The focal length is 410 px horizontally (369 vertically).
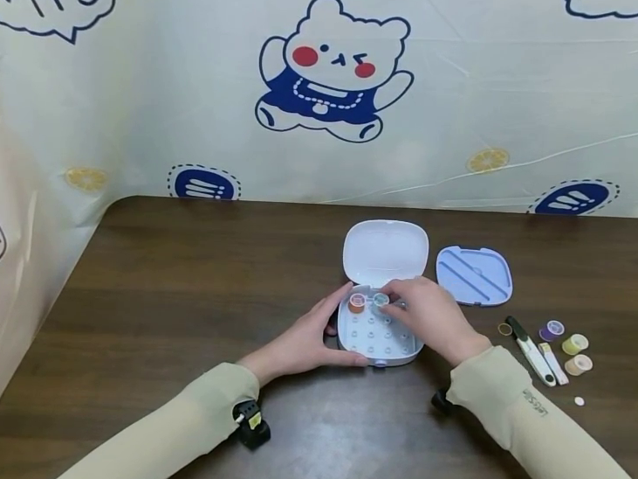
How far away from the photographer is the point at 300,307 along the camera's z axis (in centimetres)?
62.8

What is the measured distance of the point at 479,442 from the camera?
0.48 metres

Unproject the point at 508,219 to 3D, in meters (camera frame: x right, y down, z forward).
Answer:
(0.350, -0.042, 0.731)

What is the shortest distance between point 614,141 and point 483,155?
0.606 ft

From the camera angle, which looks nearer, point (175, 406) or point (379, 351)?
point (175, 406)

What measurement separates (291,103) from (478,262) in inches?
15.27

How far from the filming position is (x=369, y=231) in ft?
1.81

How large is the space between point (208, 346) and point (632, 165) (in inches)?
27.61

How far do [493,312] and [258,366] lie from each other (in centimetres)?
35.2

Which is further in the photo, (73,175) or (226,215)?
(226,215)

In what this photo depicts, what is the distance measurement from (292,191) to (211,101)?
21.3 cm

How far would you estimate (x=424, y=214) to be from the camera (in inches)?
29.18

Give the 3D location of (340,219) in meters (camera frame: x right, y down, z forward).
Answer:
(0.040, -0.039, 0.739)

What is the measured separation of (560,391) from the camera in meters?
0.52

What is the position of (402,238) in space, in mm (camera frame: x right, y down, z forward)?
(114, -2, 549)

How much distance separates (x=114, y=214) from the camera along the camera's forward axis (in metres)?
0.76

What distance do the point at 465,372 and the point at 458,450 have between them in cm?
13.3

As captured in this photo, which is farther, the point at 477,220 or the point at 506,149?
the point at 477,220

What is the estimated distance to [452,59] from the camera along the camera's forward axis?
463 mm

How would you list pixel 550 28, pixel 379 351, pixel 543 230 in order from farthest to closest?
pixel 543 230 → pixel 379 351 → pixel 550 28

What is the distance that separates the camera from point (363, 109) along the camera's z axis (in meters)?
0.54

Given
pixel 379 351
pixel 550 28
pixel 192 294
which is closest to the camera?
pixel 550 28

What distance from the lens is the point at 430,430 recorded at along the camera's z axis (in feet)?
1.62
